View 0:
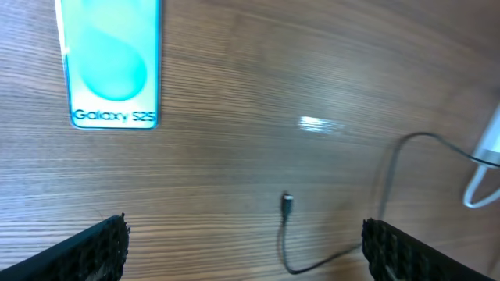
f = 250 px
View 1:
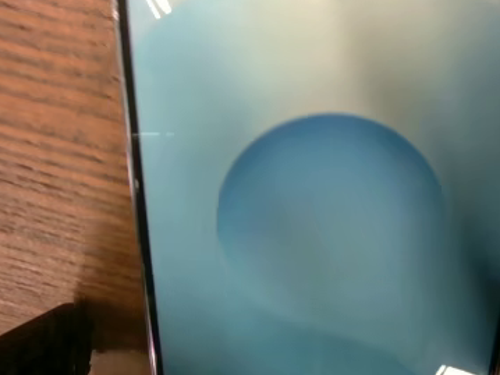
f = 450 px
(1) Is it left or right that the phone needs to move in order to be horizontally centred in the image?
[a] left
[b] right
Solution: a
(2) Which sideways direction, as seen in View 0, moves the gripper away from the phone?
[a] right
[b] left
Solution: a
